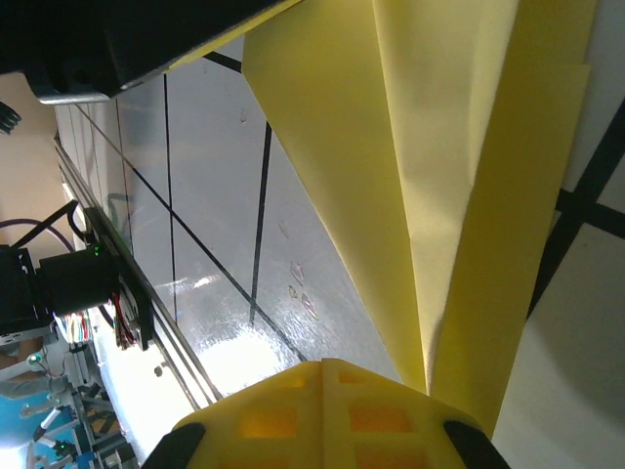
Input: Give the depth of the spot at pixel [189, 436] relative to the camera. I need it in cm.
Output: In this image, the depth of the spot at pixel [189, 436] is roughly 6.1 centimeters.
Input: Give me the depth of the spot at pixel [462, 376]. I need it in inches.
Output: The spot at pixel [462, 376] sits 3.7 inches from the camera.
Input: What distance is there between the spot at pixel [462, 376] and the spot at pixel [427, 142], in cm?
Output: Measured in 3D, the distance from the spot at pixel [462, 376] to the spot at pixel [427, 142] is 5.7 centimeters.
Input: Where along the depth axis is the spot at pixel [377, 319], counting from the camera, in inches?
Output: Along the camera's viewing axis, the spot at pixel [377, 319] is 4.6 inches out.
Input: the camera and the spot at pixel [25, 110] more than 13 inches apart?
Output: yes
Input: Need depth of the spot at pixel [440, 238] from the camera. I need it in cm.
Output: In this image, the depth of the spot at pixel [440, 238] is roughly 9.2 centimeters.
